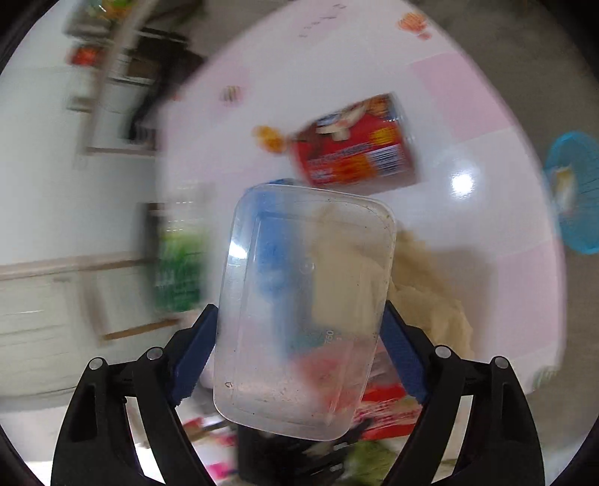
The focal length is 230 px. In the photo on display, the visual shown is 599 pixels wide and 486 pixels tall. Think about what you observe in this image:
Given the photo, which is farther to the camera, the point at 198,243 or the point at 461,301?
the point at 198,243

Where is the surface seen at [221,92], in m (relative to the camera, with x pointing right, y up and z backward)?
(-0.141, 0.291, -0.345)

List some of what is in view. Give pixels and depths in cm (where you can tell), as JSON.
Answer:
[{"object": "clear plastic food container", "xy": [307, 307]}, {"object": "red snack packet", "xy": [356, 146], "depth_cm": 15.1}]

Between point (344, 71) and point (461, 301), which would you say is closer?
point (461, 301)

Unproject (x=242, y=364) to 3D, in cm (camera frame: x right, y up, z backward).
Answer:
(-2.7, -5.8, -10.1)

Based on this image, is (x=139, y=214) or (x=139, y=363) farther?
(x=139, y=214)

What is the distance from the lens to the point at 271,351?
0.331 ft

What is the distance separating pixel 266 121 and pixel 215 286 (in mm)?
276

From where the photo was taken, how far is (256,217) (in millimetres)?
107

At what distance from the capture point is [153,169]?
1.37 metres

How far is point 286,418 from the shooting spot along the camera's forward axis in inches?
3.76

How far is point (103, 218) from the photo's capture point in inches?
42.26

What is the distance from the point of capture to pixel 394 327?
8.9cm

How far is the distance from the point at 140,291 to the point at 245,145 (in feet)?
4.92

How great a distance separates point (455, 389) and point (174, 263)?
0.38 metres

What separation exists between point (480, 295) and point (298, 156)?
198 mm

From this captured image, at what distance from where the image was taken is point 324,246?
10.5cm

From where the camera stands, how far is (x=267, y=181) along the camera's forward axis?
0.934ft
